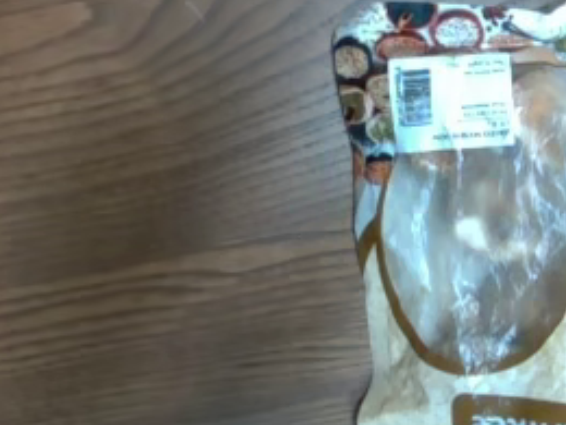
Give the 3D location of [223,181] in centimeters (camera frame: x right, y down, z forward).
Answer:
(-2.7, -1.4, 32.3)

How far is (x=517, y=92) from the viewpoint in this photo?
275 mm

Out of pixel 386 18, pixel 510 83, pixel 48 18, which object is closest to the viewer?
pixel 510 83

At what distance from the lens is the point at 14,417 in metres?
0.34

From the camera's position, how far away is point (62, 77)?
1.051 feet

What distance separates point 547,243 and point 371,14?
0.12 meters

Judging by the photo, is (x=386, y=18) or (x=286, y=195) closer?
(x=386, y=18)

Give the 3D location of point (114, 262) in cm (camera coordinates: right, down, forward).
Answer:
(-7.8, 2.3, 32.9)

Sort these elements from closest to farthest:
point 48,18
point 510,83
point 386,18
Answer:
point 510,83 → point 386,18 → point 48,18

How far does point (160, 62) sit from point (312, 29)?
7.0 centimetres

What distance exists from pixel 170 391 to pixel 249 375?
0.04 meters

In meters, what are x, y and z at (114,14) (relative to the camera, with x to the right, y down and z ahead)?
(-0.076, -0.089, 0.316)

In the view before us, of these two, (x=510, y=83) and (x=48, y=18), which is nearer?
(x=510, y=83)

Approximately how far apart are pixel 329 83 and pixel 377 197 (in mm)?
56

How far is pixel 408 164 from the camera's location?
11.63 inches

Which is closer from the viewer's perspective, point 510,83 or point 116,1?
point 510,83

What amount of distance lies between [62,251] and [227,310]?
3.20 inches

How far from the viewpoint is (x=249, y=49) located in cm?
31.6

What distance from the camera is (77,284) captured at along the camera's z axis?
331 millimetres

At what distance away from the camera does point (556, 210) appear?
0.917 feet

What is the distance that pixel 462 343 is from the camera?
11.67 inches

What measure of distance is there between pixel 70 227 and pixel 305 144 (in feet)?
0.38

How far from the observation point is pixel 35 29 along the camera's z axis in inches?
12.54
